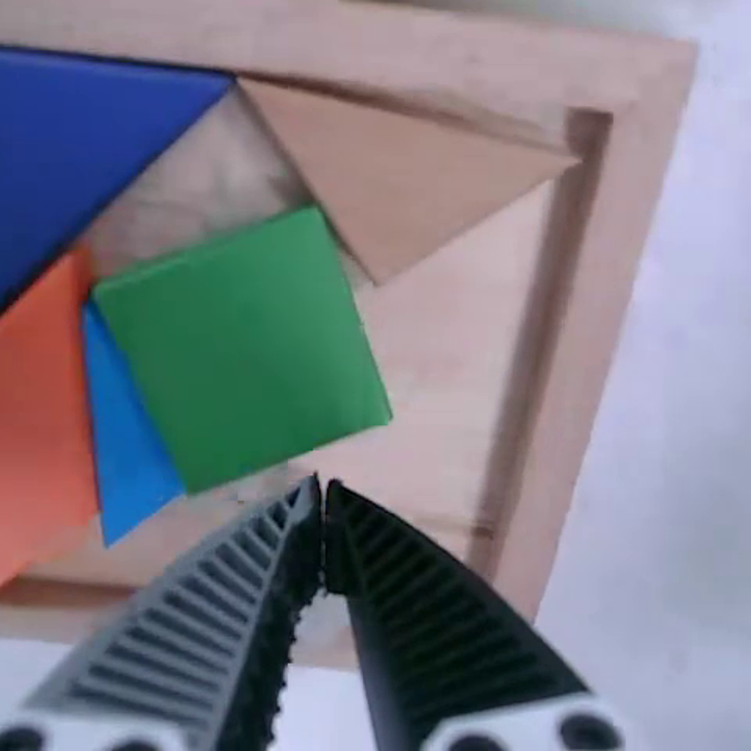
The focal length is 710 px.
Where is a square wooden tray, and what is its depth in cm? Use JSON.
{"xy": [612, 282], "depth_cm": 10.8}
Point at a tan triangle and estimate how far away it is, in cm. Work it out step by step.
Position in the image: (401, 174)
Opposite edges: (372, 281), (410, 115)
Span in pixels = √((410 - 372)² + (281 - 115)²) = 170 px
Actual span ≈ 2.4 cm
Distance from the camera = focal length · actual span / span in pixels = 710 · 2.4 / 170 = 10.0 cm
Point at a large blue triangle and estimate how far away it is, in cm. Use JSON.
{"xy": [21, 174], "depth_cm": 10.1}
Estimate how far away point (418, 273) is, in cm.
11.3
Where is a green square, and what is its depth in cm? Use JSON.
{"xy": [247, 343], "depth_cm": 10.9}
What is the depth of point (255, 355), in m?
0.109
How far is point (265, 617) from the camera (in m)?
0.096
